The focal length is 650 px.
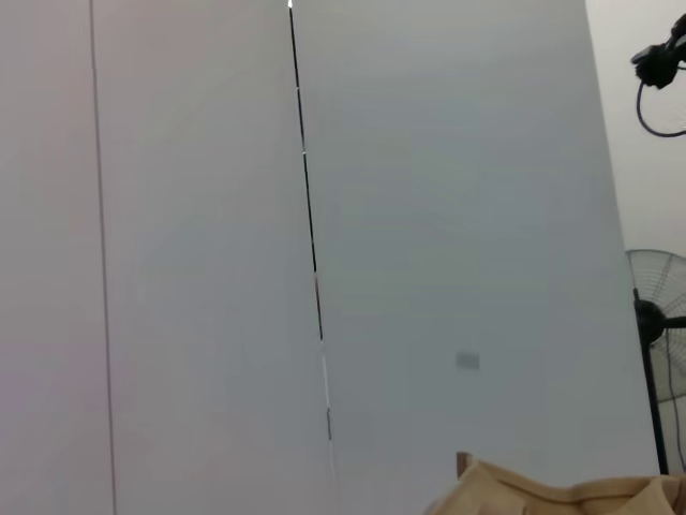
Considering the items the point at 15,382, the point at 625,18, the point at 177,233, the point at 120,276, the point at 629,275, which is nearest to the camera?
the point at 15,382

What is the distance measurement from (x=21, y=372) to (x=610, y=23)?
219.6cm

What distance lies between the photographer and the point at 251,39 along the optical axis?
82.9 centimetres

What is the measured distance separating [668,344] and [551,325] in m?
1.501

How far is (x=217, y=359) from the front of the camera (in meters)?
0.676

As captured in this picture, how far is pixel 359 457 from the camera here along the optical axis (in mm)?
887

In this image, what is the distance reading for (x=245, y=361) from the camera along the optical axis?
2.381ft

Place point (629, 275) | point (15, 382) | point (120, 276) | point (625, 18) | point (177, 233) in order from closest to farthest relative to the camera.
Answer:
point (15, 382) < point (120, 276) < point (177, 233) < point (629, 275) < point (625, 18)

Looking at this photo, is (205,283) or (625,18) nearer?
(205,283)

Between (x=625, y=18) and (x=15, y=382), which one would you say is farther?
(x=625, y=18)

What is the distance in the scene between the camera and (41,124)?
49.8 centimetres

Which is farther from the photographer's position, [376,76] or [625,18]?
[625,18]

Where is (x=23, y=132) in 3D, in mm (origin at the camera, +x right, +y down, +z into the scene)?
(-228, -93, 480)

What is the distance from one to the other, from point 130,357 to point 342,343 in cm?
39.0

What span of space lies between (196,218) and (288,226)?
0.662 ft

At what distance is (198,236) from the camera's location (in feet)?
2.190

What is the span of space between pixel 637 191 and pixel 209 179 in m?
1.992

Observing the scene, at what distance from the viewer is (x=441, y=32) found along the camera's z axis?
2.809 ft

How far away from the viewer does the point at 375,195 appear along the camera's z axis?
2.904 feet

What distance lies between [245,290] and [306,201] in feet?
0.708

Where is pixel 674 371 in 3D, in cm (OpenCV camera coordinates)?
(106.5, 35.1, 207.4)

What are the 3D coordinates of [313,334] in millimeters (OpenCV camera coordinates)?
(-30, 100, 884)

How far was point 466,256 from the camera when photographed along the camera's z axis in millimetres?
845
